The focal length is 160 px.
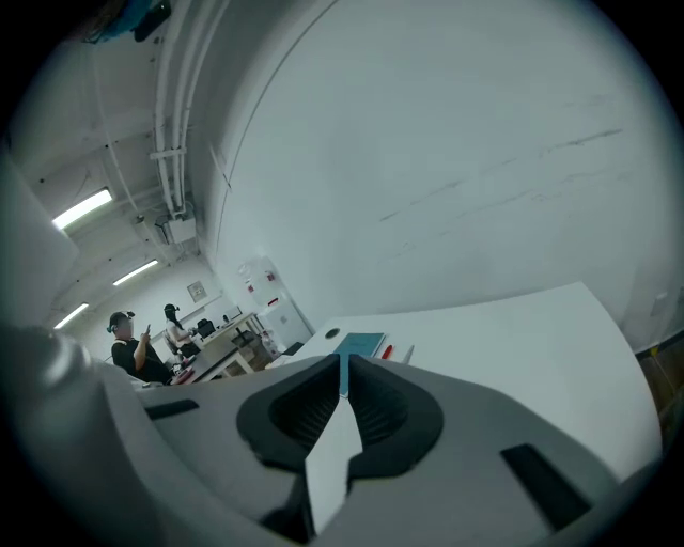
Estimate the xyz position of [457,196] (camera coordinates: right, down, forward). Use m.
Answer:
(0.376, -0.254, 0.427)

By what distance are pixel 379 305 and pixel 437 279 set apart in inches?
13.31

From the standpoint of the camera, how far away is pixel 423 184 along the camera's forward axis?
0.477 m

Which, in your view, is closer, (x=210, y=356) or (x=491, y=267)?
(x=491, y=267)

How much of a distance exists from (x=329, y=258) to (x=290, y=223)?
360 mm

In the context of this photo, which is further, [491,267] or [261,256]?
[261,256]

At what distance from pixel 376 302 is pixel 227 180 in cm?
179.6

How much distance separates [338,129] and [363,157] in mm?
177

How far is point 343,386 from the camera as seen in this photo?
0.334m

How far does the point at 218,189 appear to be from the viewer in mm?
1489

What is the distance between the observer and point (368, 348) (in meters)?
0.424

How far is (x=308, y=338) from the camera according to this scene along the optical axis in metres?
1.493

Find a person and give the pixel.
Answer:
(135,343)

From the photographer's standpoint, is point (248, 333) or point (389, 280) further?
point (248, 333)

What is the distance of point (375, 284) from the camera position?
0.795 m

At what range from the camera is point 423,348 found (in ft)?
1.116

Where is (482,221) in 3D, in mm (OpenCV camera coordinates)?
(453, -169, 410)

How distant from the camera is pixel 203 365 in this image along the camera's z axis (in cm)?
96.0
